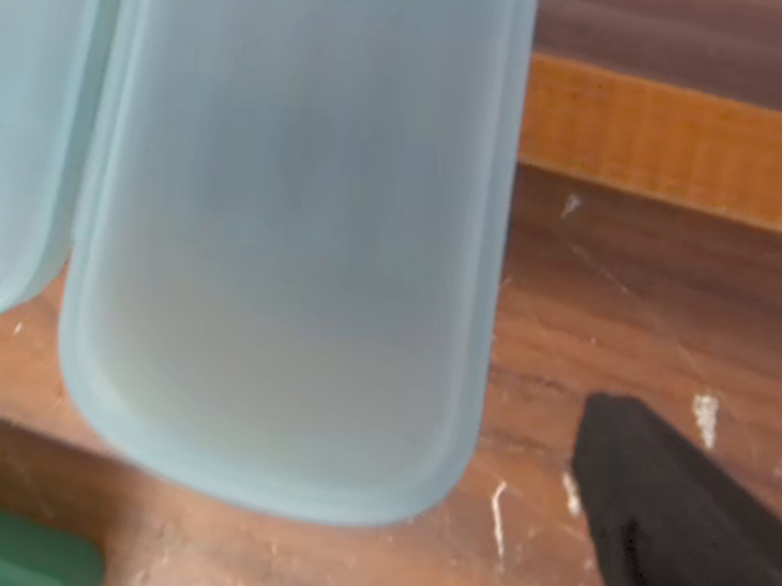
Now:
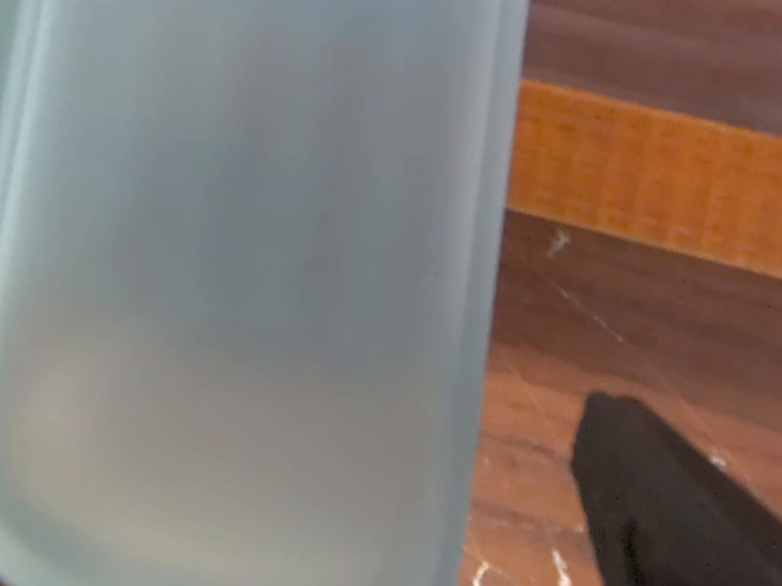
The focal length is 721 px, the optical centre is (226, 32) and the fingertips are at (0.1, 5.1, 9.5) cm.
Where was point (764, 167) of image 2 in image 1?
[743, 131]
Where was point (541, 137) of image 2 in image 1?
[551, 103]
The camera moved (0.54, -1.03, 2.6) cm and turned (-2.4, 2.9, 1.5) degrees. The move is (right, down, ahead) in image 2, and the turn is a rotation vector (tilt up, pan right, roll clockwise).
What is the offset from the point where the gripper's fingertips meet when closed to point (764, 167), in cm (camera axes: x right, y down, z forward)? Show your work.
Same point in image 1: (743, 131)
Lens distortion: small
Without the rotation = (743, 131) rotated by (2.4, -2.9, -1.5) degrees = (689, 85)
Shift in y = 85 − 167 = -82 px
Pixels from centre = 85 − 32 = 53 px
Depth = (focal length × move down − pixels from centre × move ahead) ÷ shift = (721 × (-1.03) − 53 × 2.6) ÷ (-82) = (-742.63 − 137.8) ÷ (-82) = -880.43 ÷ (-82) = 10.7 cm
Right of the camera = (x − centre x) × depth ÷ focal length = (764 − 226) × 10.7 ÷ 721 = 8.0 cm
Down from the camera = (y − centre y) × depth ÷ focal length = (167 − 32) × 10.7 ÷ 721 = 2.0 cm
From the fingertips = (right, down, depth) − fingertips = (8.0, 2.0, 10.7) − (0.1, 5.1, 9.5) = (7.9, -3.1, 1.2) cm
Would the fingertips close on that exact spot? no
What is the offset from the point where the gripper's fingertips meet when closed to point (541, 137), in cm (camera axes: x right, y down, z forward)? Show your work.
Same point in image 1: (551, 103)
Lens distortion: small
Without the rotation = (551, 103) rotated by (2.4, -2.9, -1.5) degrees = (508, 64)
Shift in y = 64 − 137 = -73 px
Pixels from centre = 64 − 32 = 32 px
Depth = (focal length × move down − pixels from centre × move ahead) ÷ shift = (721 × (-1.03) − 32 × 2.6) ÷ (-73) = (-742.63 − 83.2) ÷ (-73) = -825.83 ÷ (-73) = 11.3 cm
Right of the camera ≈ 4.9 cm
Down from the camera ≈ 1.5 cm
From the fingertips = (right, down, depth) − fingertips = (4.9, 1.5, 11.3) − (0.1, 5.1, 9.5) = (4.8, -3.6, 1.8) cm
Would the fingertips close on that exact spot? no
